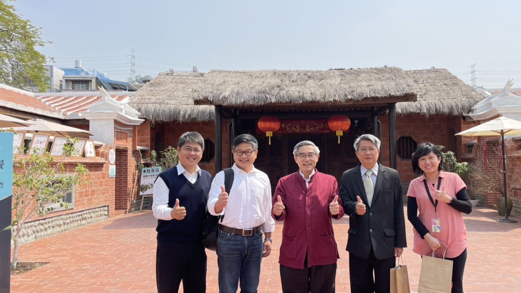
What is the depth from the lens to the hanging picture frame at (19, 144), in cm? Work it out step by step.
Opposite edges: (19, 132), (17, 154)
True size across the view ~ 38.1 cm
Size in pixels = sqrt((19 - 17)**2 + (154 - 132)**2) = 22 px
Focal length ~ 390 px
Depth = focal length * true size / size in pixels = 390 * 38.1 / 22 = 675.4 cm
